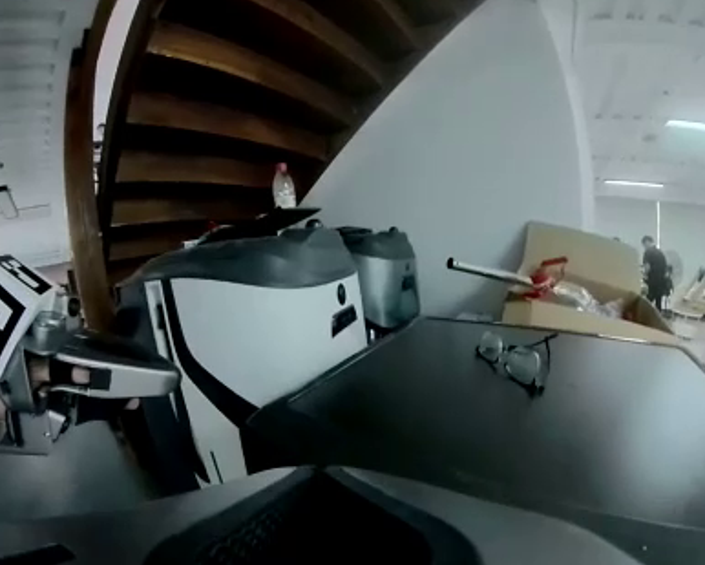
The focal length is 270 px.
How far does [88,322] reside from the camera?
0.970 m

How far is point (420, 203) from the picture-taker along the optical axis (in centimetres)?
155.7

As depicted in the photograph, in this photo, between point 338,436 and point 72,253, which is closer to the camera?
point 338,436

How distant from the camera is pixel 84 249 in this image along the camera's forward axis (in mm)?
962

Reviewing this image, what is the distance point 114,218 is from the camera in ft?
3.461

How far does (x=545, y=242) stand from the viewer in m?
1.219

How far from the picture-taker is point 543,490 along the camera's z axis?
15.0 cm

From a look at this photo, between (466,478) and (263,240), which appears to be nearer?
(466,478)

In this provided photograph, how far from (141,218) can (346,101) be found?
1.283 m

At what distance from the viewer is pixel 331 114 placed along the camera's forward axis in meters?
1.402

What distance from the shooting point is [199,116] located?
39.95 inches

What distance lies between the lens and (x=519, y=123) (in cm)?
123.8

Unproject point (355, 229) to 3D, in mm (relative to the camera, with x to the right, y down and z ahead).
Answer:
(15, -266, 1387)

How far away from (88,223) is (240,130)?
33.36 inches

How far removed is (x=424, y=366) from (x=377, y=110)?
162.5cm

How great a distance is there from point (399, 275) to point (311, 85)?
3.393 ft

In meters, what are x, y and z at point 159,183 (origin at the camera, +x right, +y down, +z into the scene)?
(-0.893, -0.501, 1.116)

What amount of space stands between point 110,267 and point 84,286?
344mm

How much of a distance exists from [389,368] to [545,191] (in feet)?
4.540

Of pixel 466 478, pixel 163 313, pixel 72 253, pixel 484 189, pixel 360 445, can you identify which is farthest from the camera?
pixel 484 189

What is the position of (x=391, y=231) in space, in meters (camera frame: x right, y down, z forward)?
(0.179, -0.235, 1.269)

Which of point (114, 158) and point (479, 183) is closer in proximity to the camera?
point (114, 158)

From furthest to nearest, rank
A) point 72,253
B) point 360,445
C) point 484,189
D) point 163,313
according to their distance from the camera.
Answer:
point 484,189 > point 72,253 > point 163,313 > point 360,445
